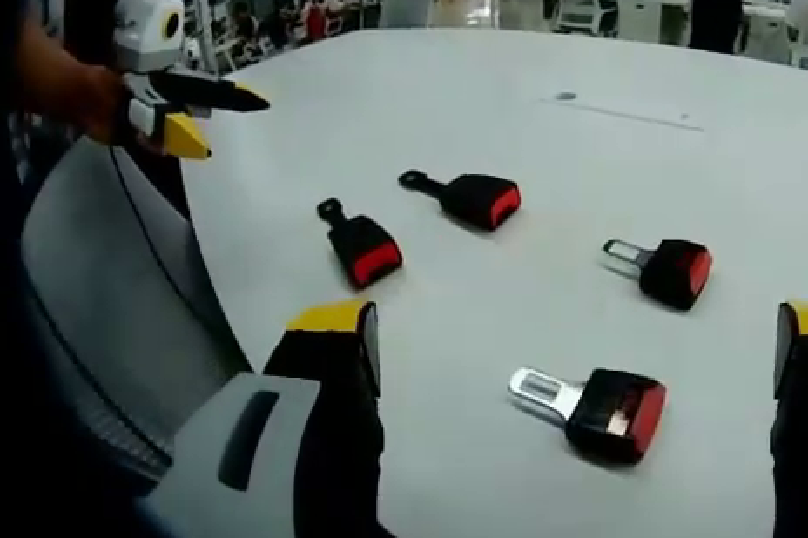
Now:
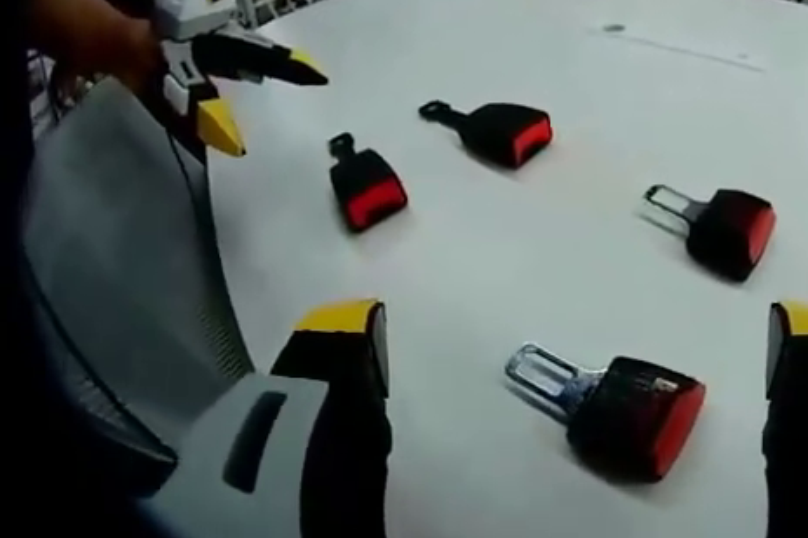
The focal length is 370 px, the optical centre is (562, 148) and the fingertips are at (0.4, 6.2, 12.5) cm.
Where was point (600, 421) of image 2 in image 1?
[585, 421]
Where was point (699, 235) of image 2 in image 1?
[649, 277]
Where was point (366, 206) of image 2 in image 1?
[368, 266]
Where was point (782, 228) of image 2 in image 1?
[718, 266]
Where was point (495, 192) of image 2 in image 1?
[477, 251]
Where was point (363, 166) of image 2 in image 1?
[358, 230]
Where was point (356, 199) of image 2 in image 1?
[357, 260]
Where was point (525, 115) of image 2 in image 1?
[497, 185]
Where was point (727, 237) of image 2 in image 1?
[671, 277]
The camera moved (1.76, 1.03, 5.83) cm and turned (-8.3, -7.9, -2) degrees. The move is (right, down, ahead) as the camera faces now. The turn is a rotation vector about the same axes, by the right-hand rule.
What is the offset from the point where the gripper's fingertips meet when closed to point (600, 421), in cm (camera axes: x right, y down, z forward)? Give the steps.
Same point in image 1: (585, 421)
Lens distortion: too large to triangulate
Depth by eye ≈ 11.9 cm
Right of the camera ≈ 1.5 cm
Down from the camera ≈ 11.1 cm
From the fingertips = (right, down, depth) − fingertips = (1.5, 11.1, 11.9) − (0.4, 6.2, 12.5) = (1.1, 4.9, -0.6) cm
Between the fingers? no
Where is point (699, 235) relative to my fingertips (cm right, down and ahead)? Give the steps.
Same point in image 1: (649, 277)
Lens distortion: small
With the camera's turn undone = (649, 277) rotated by (8.3, 7.9, 2) degrees = (697, 227)
Parallax in y = 227 − 235 = -8 px, too small to triangulate
Depth by eye ≈ 20.6 cm
Right of the camera ≈ 8.2 cm
Down from the camera ≈ 5.3 cm
From the fingertips = (right, down, depth) − fingertips = (8.2, 5.3, 20.6) − (0.4, 6.2, 12.5) = (7.8, -0.9, 8.1) cm
Between the fingers? no
